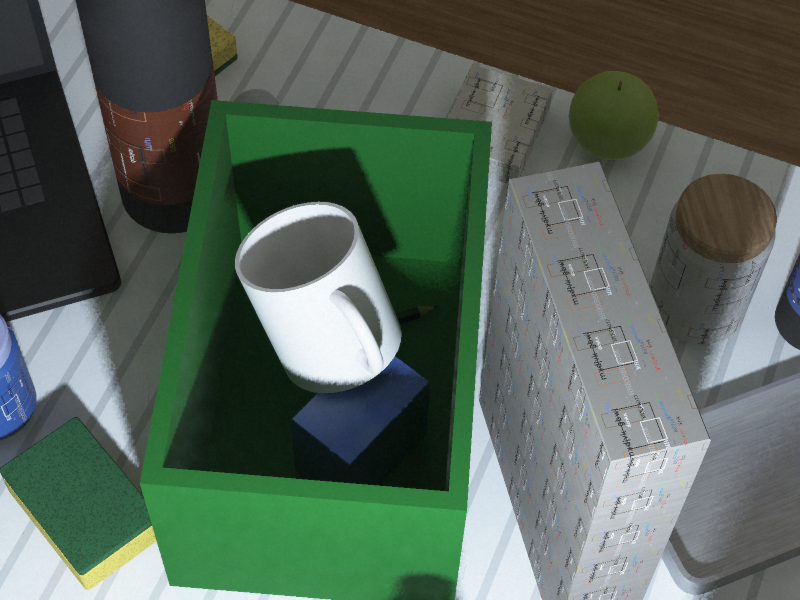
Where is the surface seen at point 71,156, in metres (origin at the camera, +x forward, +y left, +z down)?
(1.264, 0.269, -0.118)

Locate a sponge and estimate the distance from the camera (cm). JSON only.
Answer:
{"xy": [80, 502], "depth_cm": 107.8}

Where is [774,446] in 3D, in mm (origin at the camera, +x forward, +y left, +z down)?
(1147, -279, 109)

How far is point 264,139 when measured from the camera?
43.76 inches

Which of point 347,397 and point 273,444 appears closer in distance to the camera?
point 347,397

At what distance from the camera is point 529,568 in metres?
1.10

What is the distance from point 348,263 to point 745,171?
43.3 centimetres

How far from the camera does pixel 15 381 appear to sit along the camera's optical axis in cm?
109.5

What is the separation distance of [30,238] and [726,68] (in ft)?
4.20

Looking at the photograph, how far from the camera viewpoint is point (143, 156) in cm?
115.5

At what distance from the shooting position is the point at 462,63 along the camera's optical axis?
1.34 metres

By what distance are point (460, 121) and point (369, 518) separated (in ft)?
0.99

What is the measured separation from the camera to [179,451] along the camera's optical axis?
3.301 feet

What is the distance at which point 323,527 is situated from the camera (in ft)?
3.19

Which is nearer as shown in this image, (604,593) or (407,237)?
(604,593)

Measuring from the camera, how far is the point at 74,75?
132.4 centimetres

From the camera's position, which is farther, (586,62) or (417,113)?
(586,62)

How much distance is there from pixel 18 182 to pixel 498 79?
40.5cm
